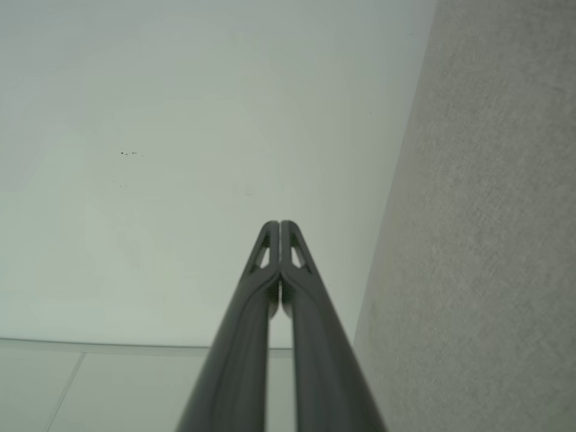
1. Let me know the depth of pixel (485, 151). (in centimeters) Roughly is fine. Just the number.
20
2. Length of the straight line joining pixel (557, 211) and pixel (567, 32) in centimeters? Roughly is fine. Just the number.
9
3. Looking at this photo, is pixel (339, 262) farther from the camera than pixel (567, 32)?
yes
